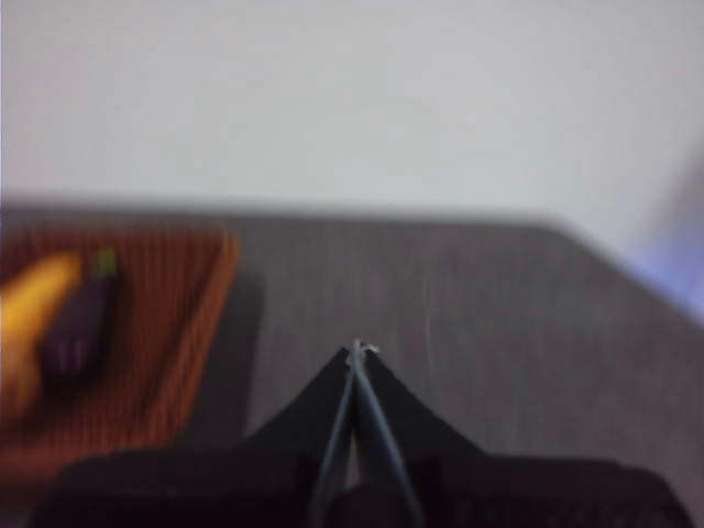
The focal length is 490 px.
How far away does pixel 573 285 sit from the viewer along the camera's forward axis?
1.885 feet

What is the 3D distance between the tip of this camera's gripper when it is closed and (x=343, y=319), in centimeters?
32.8

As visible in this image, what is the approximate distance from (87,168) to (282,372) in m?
0.500

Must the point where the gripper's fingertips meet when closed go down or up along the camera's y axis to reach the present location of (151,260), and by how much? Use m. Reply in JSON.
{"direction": "up", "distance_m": 0.028}

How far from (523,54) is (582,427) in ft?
1.692

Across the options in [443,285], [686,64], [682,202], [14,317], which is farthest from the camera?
[682,202]

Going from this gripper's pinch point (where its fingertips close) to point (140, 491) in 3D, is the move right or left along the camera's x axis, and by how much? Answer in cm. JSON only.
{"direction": "left", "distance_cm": 2.3}

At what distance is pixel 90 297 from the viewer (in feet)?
1.208

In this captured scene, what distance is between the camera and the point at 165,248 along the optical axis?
447 mm

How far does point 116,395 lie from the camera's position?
0.331m

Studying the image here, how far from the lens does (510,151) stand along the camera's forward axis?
73.4cm

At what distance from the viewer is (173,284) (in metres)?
0.456

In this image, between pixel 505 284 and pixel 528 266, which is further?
pixel 528 266

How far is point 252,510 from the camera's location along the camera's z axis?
2.08 inches

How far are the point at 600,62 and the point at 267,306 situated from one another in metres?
0.567

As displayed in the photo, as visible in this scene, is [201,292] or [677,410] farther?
[201,292]

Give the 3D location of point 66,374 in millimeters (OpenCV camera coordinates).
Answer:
(-177, 67, 299)

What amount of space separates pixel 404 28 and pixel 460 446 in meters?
0.657

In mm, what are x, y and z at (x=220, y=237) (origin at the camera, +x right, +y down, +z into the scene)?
(-127, -23, 448)

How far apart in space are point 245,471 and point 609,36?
0.781 m

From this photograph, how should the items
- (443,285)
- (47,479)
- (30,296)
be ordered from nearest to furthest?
(47,479) < (30,296) < (443,285)

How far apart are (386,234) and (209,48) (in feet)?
1.091

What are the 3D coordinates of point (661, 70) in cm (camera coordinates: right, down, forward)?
(42.0, -26.8, 69.5)

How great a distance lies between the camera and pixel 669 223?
80.5 centimetres

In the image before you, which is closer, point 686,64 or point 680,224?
point 686,64

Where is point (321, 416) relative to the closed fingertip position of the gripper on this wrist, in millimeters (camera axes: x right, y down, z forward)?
(-7, 2, -43)

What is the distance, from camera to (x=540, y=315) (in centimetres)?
49.8
